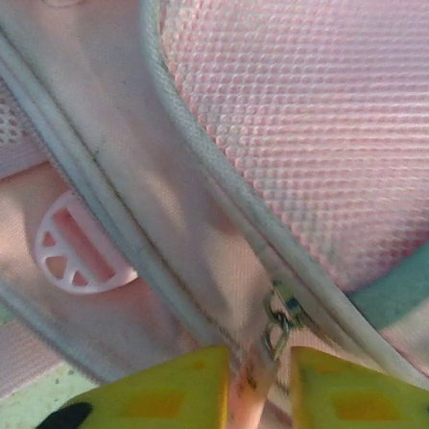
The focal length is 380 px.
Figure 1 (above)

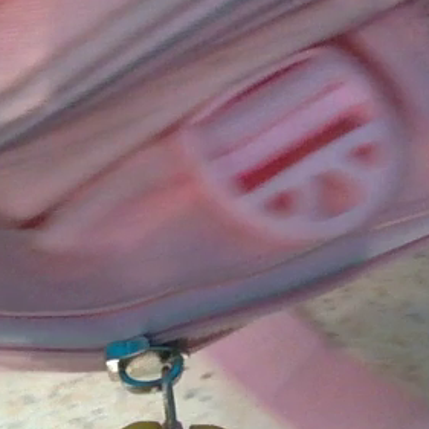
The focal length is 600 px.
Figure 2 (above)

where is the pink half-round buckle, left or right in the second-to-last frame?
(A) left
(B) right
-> (A) left
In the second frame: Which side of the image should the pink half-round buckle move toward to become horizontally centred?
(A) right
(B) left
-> (B) left
